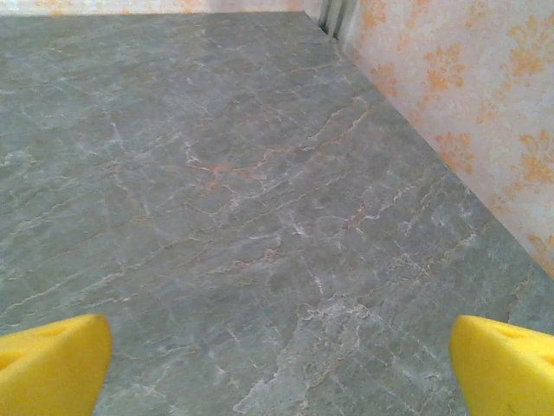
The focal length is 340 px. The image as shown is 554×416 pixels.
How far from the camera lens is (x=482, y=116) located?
334 millimetres

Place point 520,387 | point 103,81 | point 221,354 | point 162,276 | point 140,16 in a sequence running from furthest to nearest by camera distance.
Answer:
point 140,16 → point 103,81 → point 162,276 → point 221,354 → point 520,387

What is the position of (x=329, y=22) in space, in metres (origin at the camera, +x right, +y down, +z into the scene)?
(0.070, -0.261, 0.479)

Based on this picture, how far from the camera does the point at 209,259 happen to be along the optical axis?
0.215 meters

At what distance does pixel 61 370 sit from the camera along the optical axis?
0.244ft

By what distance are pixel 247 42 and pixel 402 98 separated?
0.662 feet

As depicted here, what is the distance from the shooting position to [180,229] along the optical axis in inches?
8.87

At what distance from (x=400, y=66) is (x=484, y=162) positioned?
16.0cm

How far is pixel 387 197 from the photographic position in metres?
0.274

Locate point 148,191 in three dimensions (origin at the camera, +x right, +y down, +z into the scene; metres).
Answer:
(-0.094, -0.009, 0.240)

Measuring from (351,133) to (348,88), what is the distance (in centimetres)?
7.7

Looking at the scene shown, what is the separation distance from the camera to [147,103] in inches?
11.71

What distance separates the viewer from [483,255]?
25.4 cm

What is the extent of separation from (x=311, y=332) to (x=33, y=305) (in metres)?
0.154

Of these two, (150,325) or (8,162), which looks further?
(8,162)

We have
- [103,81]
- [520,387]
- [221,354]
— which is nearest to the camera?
[520,387]

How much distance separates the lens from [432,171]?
30.4 centimetres

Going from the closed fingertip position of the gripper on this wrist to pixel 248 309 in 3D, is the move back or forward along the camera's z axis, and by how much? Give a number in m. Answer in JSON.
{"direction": "forward", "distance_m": 0.106}

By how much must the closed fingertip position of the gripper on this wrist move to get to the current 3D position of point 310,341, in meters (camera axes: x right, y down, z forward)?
(0.017, 0.043, 0.100)

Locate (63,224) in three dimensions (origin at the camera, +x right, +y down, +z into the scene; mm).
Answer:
(-138, 12, 213)

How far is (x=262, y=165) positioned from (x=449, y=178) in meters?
0.169

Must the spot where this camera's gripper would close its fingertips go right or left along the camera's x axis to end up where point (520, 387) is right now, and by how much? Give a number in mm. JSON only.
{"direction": "right", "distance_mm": 49}

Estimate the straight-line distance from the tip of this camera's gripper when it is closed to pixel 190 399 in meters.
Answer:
0.105

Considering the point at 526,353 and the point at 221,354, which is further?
the point at 221,354

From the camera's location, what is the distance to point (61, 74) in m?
0.303

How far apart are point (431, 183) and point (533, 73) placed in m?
0.126

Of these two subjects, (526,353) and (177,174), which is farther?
(177,174)
